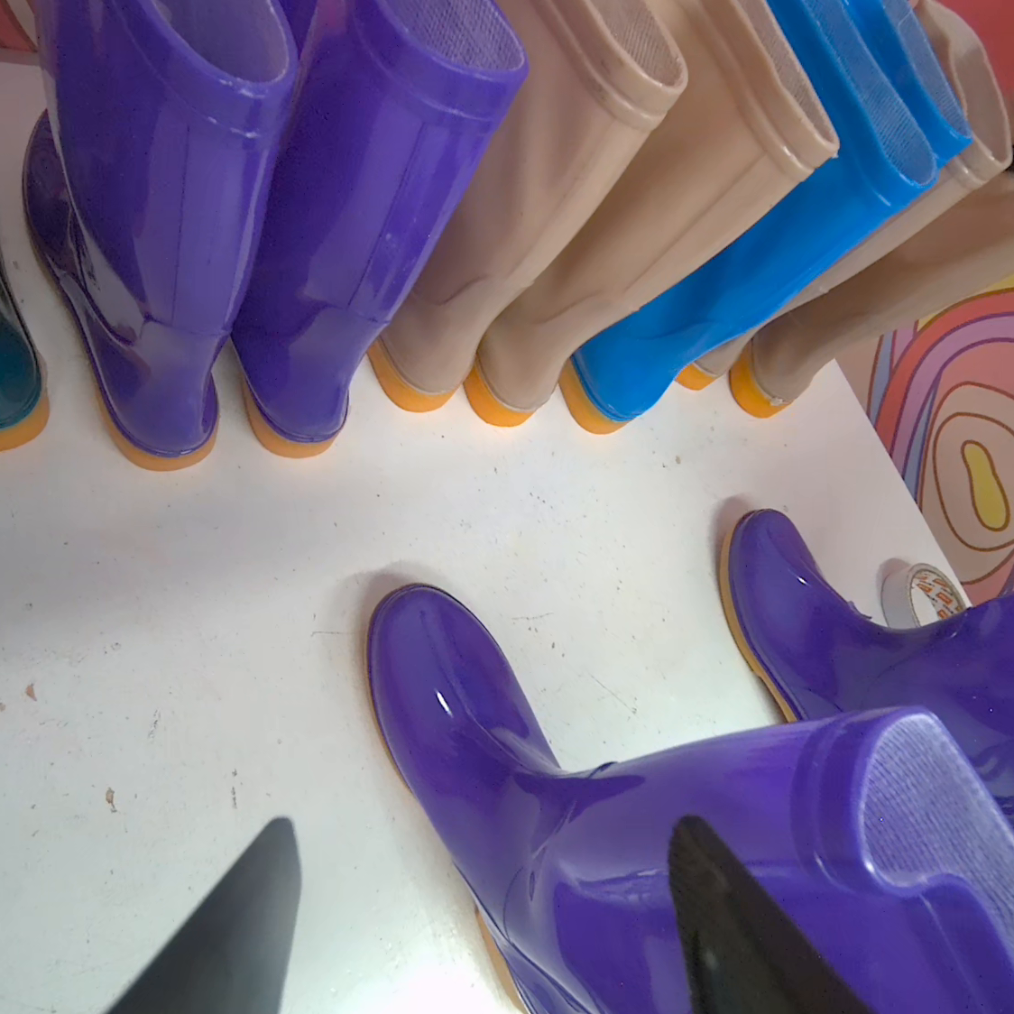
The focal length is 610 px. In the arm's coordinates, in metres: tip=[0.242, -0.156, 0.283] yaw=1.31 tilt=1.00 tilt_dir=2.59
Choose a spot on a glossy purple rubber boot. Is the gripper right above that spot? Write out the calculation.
Glossy purple rubber boot: at (851, 806)
Going straight down, the gripper lands at: (268, 843)
Gap right in the image ~ 0.090 m
Gap up in the image ~ 0.007 m
Image right, in the arm's axes = (cos(yaw), sin(yaw)) = (cos(1.31), sin(1.31)) = (0.258, 0.966)
Image up, in the arm's axes = (-sin(yaw), cos(yaw)) = (-0.966, 0.258)
Move = gap right * image right + gap up * image up = 0.090 * (0.258, 0.966) + 0.007 * (-0.966, 0.258) = (0.016, 0.089) m
Goal = tip + move = (0.242, -0.156) + (0.016, 0.089) = (0.258, -0.067) m
Length of the move = sqrt(0.016**2 + 0.089**2) = 0.090 m
Lined up (within 0.02 m)? 0.090 >= 0.02, so no
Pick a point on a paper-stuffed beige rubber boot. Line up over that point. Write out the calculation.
Paper-stuffed beige rubber boot: at (742, 142)
Going straight down, the gripper lands at: (268, 843)
Gap right in the image ~ 0.137 m
Gap up in the image ~ 0.267 m
Image right, in the arm's axes = (cos(yaw), sin(yaw)) = (cos(1.31), sin(1.31)) = (0.258, 0.966)
Image up, in the arm's axes = (-sin(yaw), cos(yaw)) = (-0.966, 0.258)
Move = gap right * image right + gap up * image up = 0.137 * (0.258, 0.966) + 0.267 * (-0.966, 0.258) = (-0.223, 0.201) m
Goal = tip + move = (0.242, -0.156) + (-0.223, 0.201) = (0.019, 0.045) m
Length of the move = sqrt((-0.223)**2 + 0.201**2) = 0.300 m
Lined up before moving (within 0.02 m)? 0.300 >= 0.02, so no
